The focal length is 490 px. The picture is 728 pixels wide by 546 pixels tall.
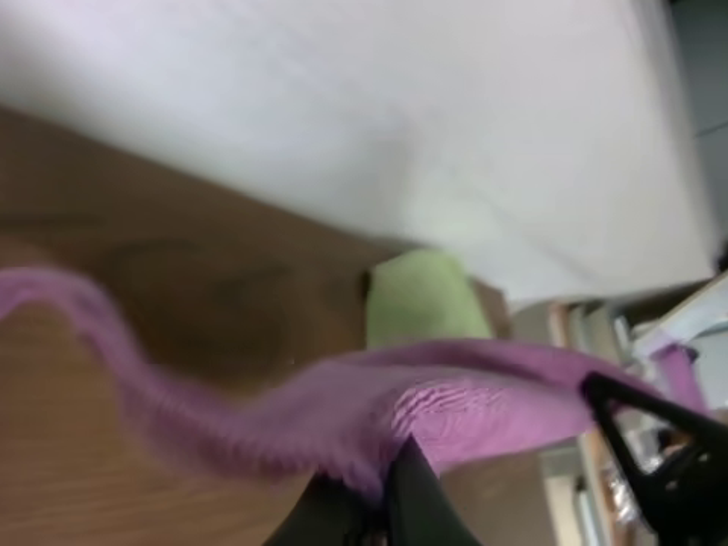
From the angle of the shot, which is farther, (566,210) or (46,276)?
(566,210)

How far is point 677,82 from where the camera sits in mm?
550

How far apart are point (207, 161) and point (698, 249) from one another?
1.05m

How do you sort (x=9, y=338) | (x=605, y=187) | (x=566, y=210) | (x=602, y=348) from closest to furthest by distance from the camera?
(x=9, y=338), (x=605, y=187), (x=566, y=210), (x=602, y=348)

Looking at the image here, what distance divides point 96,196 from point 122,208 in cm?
2.0

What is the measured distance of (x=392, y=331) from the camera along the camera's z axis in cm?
59.5

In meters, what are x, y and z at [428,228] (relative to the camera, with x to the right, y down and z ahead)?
(0.092, -0.064, 0.703)

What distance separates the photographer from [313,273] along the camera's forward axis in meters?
0.55

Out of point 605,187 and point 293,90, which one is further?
point 605,187

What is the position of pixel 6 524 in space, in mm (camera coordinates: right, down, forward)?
(-198, 139, 272)

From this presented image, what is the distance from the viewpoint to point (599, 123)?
0.54m

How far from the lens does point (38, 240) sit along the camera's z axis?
330mm

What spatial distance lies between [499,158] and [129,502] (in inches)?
19.28

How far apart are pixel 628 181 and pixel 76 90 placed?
669 millimetres

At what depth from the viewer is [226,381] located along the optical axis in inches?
16.35

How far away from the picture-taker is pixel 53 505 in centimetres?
29.2

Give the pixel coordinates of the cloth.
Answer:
(338,401)

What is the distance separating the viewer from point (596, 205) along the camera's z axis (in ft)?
2.44
